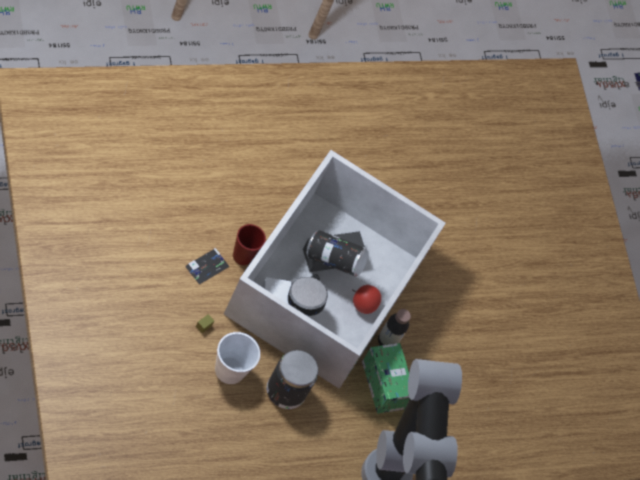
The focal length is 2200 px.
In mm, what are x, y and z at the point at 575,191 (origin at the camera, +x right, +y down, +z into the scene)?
(601, -114, 5177)

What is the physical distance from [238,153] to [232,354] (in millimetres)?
515

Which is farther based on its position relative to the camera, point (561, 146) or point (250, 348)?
point (561, 146)

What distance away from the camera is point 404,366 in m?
4.755

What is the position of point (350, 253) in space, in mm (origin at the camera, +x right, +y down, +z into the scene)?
(66, 29, 4773)

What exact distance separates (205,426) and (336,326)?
0.393 m

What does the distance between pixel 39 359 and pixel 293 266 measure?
62.0cm

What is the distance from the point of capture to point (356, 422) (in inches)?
186.96

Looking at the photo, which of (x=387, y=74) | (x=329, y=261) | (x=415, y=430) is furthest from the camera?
(x=387, y=74)

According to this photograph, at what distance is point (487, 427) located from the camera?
4.822m

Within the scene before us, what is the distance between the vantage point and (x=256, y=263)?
4.677 meters

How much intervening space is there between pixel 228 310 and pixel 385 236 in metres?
0.434

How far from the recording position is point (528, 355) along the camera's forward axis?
4.934m

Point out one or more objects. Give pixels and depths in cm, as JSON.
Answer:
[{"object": "box", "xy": [387, 377], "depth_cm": 473.2}, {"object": "jar", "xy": [292, 379], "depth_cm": 462.3}]

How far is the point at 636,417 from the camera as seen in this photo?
4.927 meters

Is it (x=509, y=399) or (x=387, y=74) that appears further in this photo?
(x=387, y=74)

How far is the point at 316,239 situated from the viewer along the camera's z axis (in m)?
4.797

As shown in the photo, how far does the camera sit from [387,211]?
4902mm
